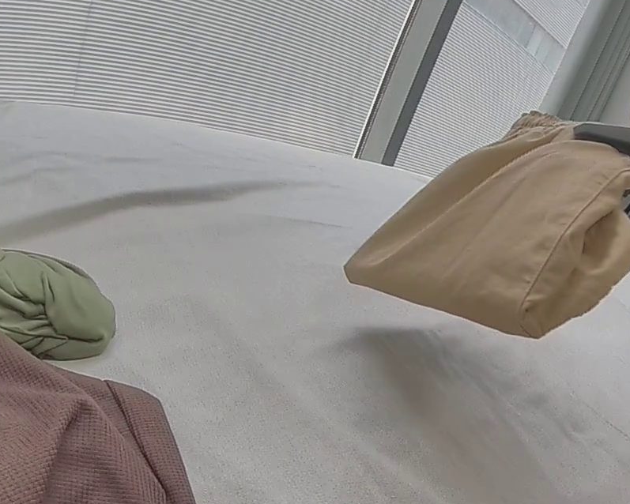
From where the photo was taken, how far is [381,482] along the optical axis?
252mm

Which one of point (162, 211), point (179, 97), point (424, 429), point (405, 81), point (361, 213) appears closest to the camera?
point (424, 429)

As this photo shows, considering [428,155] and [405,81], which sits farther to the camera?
[428,155]

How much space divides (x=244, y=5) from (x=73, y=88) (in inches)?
21.40

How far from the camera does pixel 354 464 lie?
0.260m

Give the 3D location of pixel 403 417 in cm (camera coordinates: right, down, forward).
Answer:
(7.3, 13.8, 31.9)

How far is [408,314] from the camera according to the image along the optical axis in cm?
48.5

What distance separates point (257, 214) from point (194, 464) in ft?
1.457

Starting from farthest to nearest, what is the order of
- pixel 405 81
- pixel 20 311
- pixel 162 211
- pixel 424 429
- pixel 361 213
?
pixel 405 81 → pixel 361 213 → pixel 162 211 → pixel 424 429 → pixel 20 311

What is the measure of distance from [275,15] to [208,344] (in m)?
1.243

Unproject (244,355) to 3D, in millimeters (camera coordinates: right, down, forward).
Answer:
(-60, 85, 336)

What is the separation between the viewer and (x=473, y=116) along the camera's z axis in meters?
1.661

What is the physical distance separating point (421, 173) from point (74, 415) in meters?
1.658

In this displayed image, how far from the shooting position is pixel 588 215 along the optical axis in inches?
8.96

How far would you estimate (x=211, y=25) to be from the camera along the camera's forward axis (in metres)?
1.192

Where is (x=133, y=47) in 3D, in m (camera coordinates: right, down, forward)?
(-0.523, -0.594, 1.117)

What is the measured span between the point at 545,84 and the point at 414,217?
1.855 m

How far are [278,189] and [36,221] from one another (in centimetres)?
43.4

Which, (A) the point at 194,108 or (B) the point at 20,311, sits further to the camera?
(A) the point at 194,108

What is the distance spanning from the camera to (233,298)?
0.410m

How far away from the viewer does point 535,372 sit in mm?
450

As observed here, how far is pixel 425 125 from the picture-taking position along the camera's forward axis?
1.594 metres

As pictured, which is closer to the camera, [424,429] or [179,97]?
[424,429]
